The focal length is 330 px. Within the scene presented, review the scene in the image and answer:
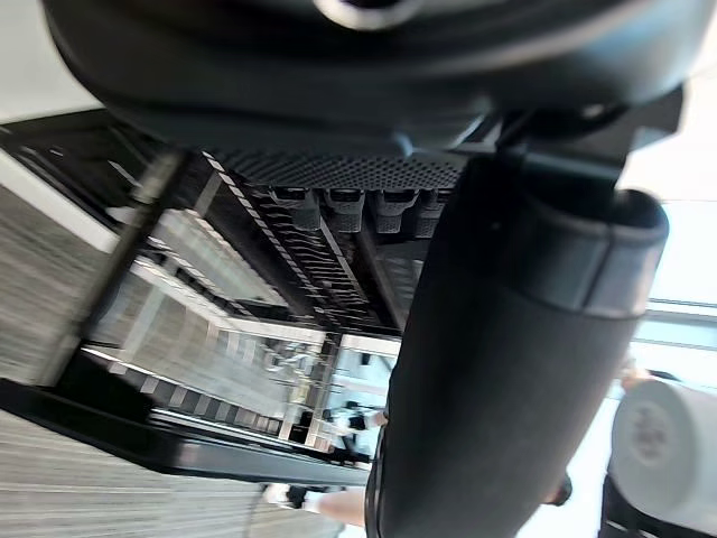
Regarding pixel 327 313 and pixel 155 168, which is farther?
pixel 327 313

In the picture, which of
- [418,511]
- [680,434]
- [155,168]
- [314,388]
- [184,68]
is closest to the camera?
[184,68]

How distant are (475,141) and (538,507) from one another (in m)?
0.06

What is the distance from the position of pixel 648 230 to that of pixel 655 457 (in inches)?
8.97

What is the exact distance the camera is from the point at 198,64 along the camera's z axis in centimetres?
3.9

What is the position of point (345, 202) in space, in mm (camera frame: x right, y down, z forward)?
(-12, -32, 126)

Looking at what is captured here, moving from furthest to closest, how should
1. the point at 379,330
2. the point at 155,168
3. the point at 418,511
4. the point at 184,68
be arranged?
the point at 379,330 > the point at 155,168 > the point at 418,511 > the point at 184,68

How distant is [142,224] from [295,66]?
0.36 m

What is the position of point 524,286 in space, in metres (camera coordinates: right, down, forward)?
(0.019, 0.000, 0.043)

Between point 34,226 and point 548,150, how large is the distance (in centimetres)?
86.6

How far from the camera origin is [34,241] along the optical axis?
1.996 ft

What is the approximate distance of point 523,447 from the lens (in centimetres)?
5.1

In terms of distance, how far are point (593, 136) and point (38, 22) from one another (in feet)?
1.46

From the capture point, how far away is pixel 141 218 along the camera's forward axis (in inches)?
12.87

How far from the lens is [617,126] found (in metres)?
0.04

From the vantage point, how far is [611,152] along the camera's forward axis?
0.146 ft

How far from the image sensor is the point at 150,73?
4.0cm

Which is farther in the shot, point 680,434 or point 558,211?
point 680,434

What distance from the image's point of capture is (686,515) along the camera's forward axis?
18.5 centimetres

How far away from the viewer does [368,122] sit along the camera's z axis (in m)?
0.04

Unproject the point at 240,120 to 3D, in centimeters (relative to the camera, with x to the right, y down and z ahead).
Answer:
(-1.8, -2.2, 4.5)

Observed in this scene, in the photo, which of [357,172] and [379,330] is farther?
[379,330]

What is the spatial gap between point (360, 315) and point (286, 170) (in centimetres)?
67.8
